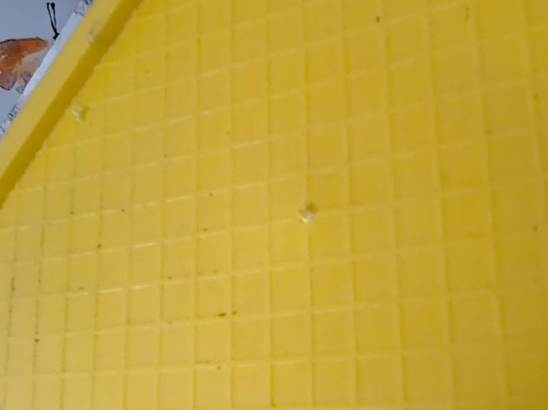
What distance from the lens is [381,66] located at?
4.70 inches

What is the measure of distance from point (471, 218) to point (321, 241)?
0.106ft

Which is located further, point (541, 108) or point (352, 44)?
point (352, 44)

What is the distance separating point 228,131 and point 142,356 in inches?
2.17

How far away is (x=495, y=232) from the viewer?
0.318ft

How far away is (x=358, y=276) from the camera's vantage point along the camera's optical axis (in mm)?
107

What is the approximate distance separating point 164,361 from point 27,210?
0.207 ft

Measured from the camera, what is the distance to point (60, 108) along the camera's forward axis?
0.16 metres

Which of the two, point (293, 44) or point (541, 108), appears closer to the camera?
point (541, 108)

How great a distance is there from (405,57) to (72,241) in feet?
0.31

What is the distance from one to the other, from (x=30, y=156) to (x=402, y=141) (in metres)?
0.11

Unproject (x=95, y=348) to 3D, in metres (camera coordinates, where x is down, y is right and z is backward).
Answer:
(0.034, -0.044, -0.133)

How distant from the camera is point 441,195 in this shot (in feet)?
0.34

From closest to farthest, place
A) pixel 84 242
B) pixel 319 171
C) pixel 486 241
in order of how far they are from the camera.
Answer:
pixel 486 241 < pixel 319 171 < pixel 84 242

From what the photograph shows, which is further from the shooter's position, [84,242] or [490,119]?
[84,242]

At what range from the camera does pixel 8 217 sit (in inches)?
6.30

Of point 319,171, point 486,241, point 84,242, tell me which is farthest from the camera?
point 84,242

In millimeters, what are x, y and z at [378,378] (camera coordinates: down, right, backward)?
(32, 21, -99)

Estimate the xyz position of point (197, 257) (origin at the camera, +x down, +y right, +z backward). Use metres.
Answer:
(0.012, -0.017, -0.127)

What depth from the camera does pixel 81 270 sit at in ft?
0.47

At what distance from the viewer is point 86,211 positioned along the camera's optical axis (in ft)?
0.48

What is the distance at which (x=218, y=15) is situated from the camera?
144 millimetres

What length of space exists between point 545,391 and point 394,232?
4.1cm
